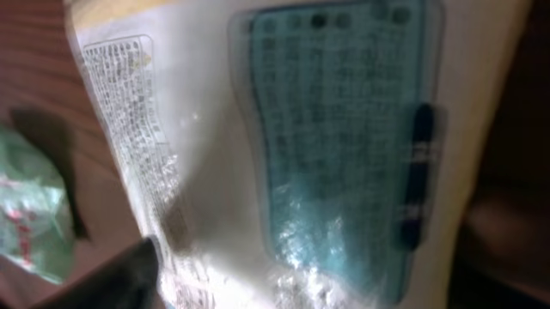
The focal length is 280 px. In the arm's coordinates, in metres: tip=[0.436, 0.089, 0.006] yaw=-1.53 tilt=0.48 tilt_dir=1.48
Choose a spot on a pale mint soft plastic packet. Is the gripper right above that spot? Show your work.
Pale mint soft plastic packet: pixel (37, 237)
Going straight down, the gripper lands at: (296, 223)
Error right in the image ~ -0.188 m
Error up in the image ~ -0.060 m
Image right, in the arm's axes = (cos(yaw), sin(yaw)) = (cos(-1.53), sin(-1.53)) = (0.041, -0.999)
Image up, in the arm's axes = (-sin(yaw), cos(yaw)) = (0.999, 0.041)
Move = error right * image right + error up * image up = -0.188 * (0.041, -0.999) + (-0.060) * (0.999, 0.041) = (-0.068, 0.185) m
New position = tip + move = (0.436, 0.089) + (-0.068, 0.185) = (0.368, 0.274) m
Distance to move = sqrt((-0.068)**2 + 0.185**2) = 0.197 m
Lined up (within 0.02 m)? 0.197 >= 0.02, so no
